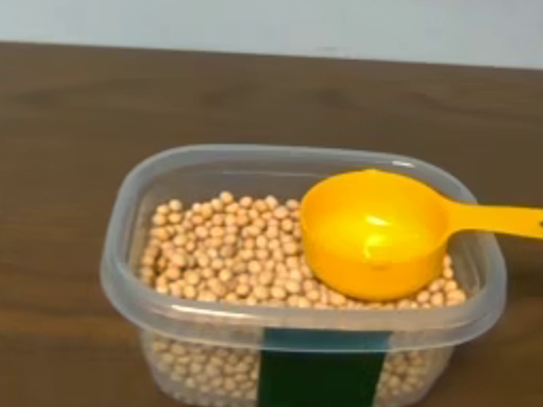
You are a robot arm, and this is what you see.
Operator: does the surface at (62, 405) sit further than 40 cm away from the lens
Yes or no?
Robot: No.
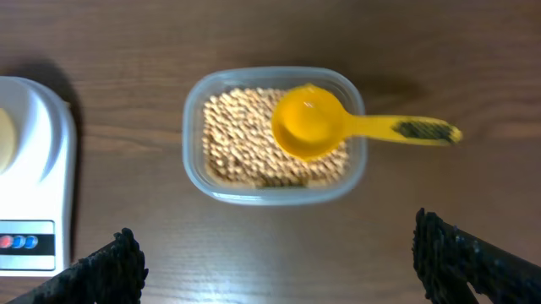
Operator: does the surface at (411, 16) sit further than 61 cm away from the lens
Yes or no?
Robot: No.
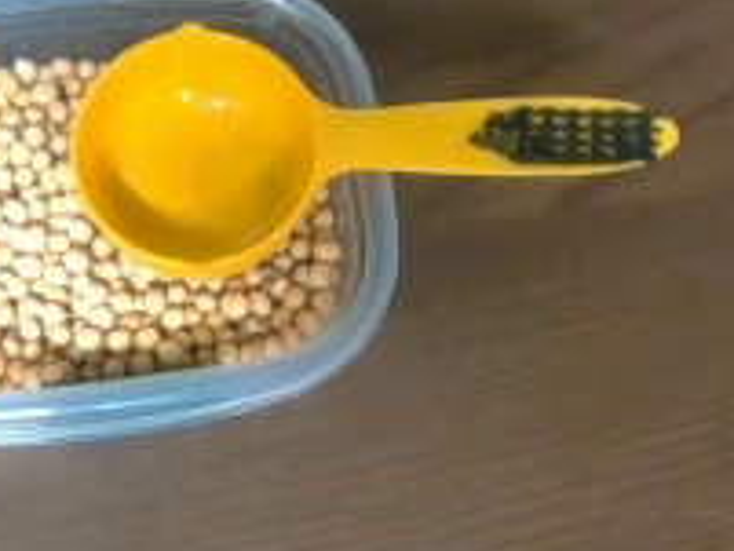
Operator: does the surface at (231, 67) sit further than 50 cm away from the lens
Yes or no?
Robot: No.
